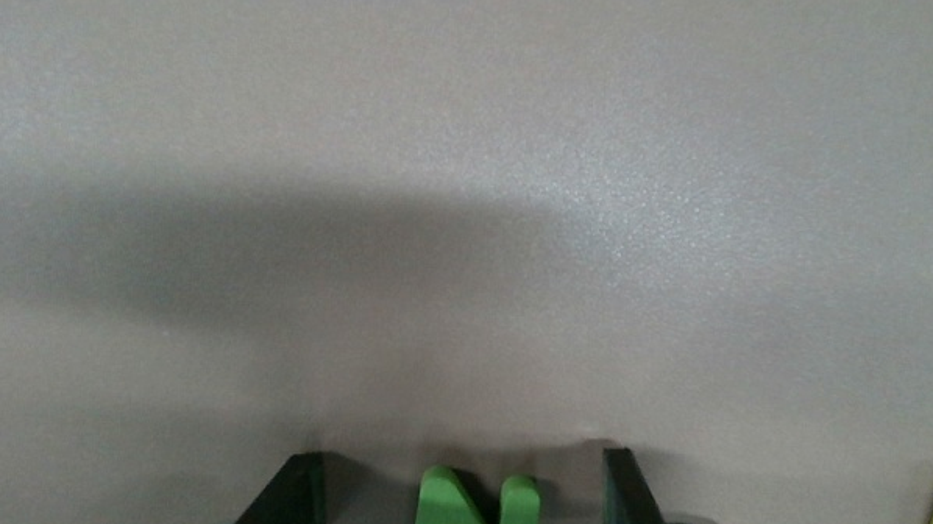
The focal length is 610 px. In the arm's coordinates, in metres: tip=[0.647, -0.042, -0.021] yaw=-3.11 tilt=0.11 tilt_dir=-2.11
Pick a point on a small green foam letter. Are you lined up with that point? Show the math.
Small green foam letter: pixel (448, 520)
Spot straight below the gripper: (462, 470)
Offset right in the picture ≈ -0.003 m
Offset up in the picture ≈ -0.004 m
Picture right, in the arm's axes = (cos(yaw), sin(yaw)) = (cos(-3.11), sin(-3.11)) = (-1.000, -0.032)
Picture up, in the arm's axes = (-sin(yaw), cos(yaw)) = (0.032, -1.000)
Move = offset right · picture right + offset up · picture up = -0.003 · (-1.000, -0.032) + (-0.004) · (0.032, -1.000) = (0.003, 0.004) m
Target = tip + move = (0.647, -0.042) + (0.003, 0.004) = (0.650, -0.038) m
Distance to move = √(0.003² + 0.004²) = 0.005 m
Lined up (within 0.02 m)? 0.005 < 0.02, so yes
